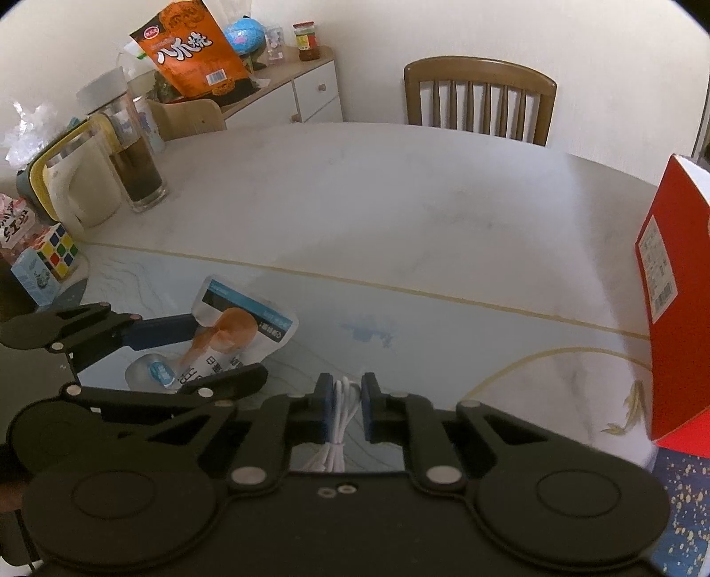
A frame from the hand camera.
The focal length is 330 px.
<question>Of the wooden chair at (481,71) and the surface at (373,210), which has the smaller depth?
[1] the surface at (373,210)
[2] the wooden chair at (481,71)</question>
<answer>[1] the surface at (373,210)</answer>
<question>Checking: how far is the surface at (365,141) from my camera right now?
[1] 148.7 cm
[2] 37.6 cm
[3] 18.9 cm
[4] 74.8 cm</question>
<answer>[2] 37.6 cm</answer>
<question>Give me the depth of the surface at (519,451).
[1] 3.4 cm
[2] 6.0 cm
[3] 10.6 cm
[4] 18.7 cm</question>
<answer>[2] 6.0 cm</answer>
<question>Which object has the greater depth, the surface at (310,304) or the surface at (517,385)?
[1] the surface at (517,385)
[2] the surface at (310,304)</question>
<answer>[2] the surface at (310,304)</answer>
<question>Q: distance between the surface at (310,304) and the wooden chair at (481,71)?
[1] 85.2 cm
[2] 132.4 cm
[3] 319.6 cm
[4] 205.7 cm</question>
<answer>[1] 85.2 cm</answer>
